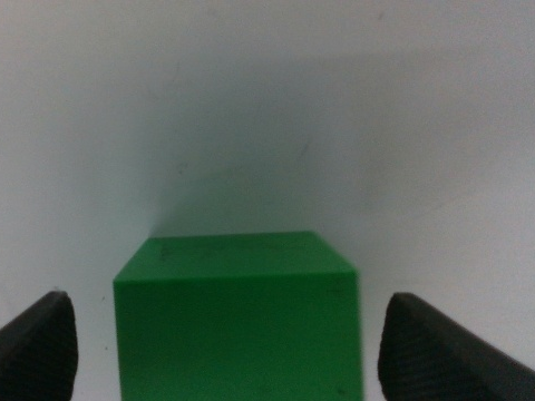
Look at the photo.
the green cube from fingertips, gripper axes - Right: 0.1 centimeters, up: 1.0 centimeters, back: 1.2 centimeters
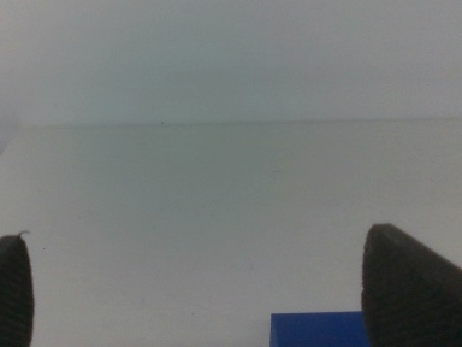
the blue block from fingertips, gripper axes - Right: 7.9 centimeters, down: 13.6 centimeters, forward: 13.9 centimeters
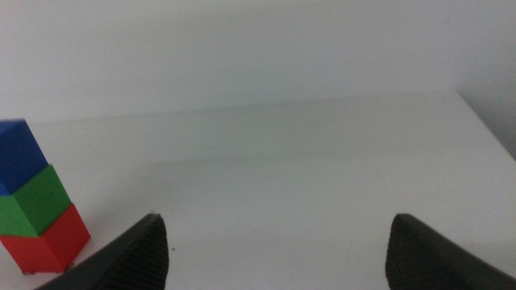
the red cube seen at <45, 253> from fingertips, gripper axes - Left: 21.2 centimeters, down: 14.9 centimeters, forward: 19.3 centimeters
